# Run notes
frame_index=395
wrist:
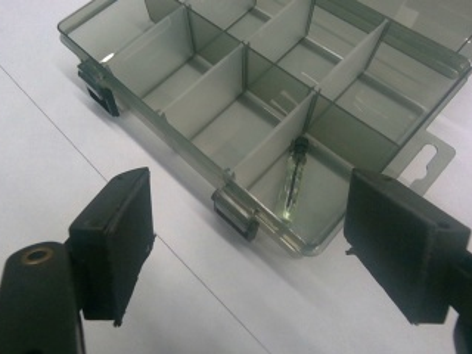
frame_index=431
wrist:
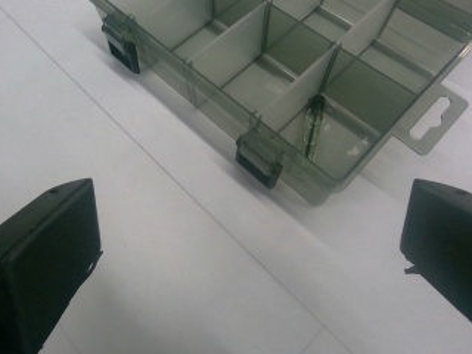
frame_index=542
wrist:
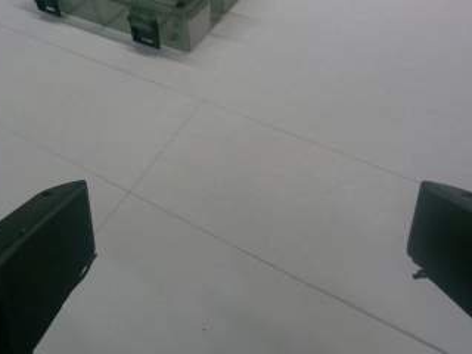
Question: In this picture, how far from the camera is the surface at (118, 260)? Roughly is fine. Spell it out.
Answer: eighteen centimetres

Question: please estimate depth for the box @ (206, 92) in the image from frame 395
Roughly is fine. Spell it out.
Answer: eighteen centimetres

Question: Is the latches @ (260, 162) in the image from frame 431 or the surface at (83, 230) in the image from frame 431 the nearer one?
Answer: the surface at (83, 230) in the image from frame 431

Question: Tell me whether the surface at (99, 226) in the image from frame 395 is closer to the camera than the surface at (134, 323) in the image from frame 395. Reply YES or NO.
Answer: YES

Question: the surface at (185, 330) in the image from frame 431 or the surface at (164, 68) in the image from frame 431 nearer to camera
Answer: the surface at (185, 330) in the image from frame 431

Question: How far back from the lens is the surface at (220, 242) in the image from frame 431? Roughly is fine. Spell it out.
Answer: seventeen centimetres

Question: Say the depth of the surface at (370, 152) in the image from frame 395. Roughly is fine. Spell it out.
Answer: seventeen centimetres

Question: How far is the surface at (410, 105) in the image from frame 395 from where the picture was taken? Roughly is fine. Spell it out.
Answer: twenty centimetres

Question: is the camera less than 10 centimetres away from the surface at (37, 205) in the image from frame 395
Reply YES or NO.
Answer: NO

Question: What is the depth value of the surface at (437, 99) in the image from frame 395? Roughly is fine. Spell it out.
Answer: twenty-one centimetres

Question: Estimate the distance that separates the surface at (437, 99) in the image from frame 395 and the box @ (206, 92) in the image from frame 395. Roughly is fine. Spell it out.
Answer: fourteen centimetres

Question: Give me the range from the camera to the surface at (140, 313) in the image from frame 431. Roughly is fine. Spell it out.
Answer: sixteen centimetres

